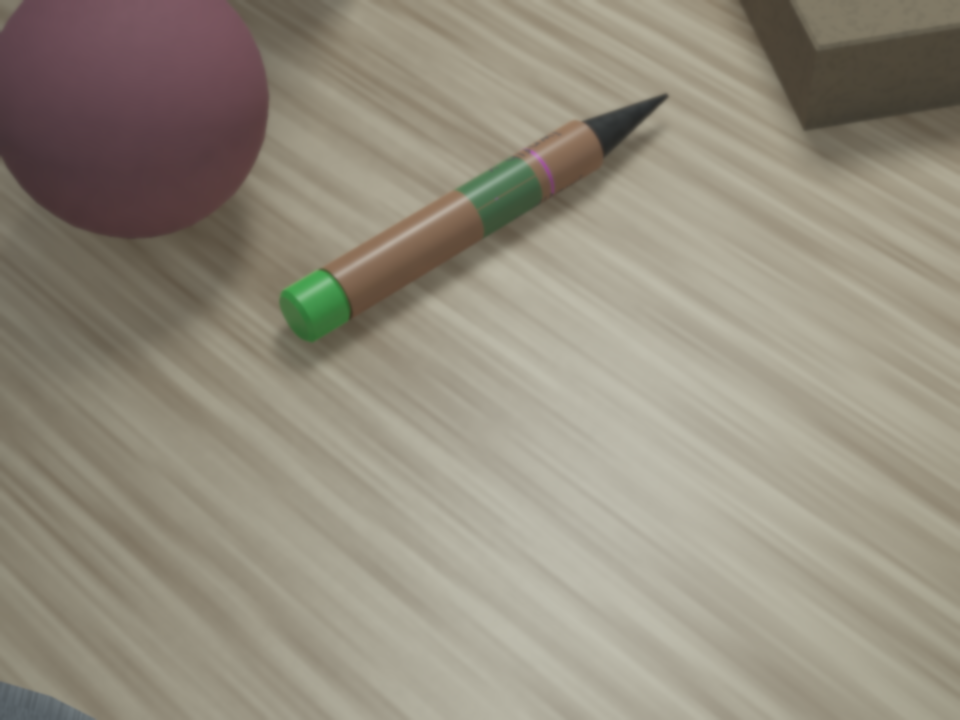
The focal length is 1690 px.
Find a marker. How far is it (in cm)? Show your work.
Pixel: (455, 221)
Edge pixels: (462, 184), (491, 232)
Size in pixels = √((491 − 462)² + (232 − 184)²) = 56 px
True size ≈ 1.2 cm
Distance from the camera = focal length × true size ÷ size in pixels = 1690 × 1.2 ÷ 56 = 36.2 cm
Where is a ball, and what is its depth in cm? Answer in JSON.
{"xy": [130, 110], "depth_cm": 32.0}
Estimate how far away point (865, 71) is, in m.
0.366
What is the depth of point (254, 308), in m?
0.347
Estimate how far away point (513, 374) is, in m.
0.334
